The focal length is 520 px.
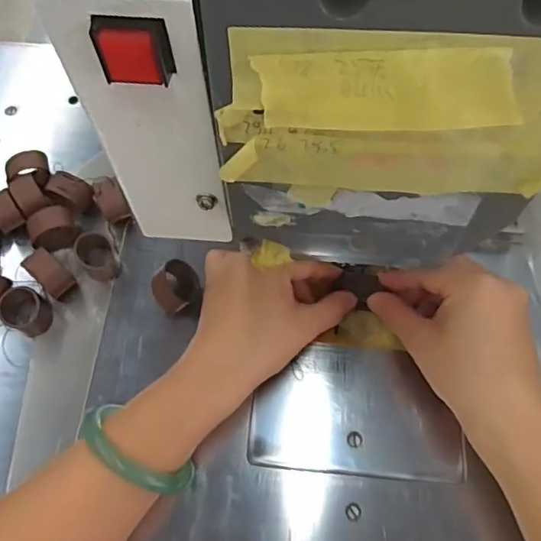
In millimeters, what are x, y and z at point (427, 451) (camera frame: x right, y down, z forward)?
(95, 109, 315)

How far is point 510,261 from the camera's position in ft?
1.262

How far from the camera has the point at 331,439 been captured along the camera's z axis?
0.319 meters

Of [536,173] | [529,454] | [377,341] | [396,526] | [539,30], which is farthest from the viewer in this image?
[377,341]

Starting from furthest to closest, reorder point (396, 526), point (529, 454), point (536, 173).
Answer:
point (396, 526) > point (529, 454) > point (536, 173)

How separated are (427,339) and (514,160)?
15.2 cm

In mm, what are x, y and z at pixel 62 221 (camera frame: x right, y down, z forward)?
(-147, -35, 367)

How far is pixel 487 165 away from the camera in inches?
6.51

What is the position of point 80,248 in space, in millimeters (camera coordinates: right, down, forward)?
(-132, -15, 362)

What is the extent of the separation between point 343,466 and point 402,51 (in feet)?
0.820

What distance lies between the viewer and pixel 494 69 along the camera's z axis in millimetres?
136

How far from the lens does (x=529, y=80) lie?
13.9cm

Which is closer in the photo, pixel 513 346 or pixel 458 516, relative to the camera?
pixel 513 346

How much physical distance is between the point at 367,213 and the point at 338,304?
0.455 ft

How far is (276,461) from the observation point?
31.3 centimetres

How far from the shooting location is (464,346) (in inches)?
11.00

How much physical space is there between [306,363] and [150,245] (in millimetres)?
137

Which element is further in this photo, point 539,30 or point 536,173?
point 536,173

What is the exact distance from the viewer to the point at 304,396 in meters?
0.330

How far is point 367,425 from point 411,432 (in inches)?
1.05

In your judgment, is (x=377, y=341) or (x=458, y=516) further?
(x=377, y=341)

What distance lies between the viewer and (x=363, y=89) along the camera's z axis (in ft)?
0.474

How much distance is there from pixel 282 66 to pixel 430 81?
0.132 ft
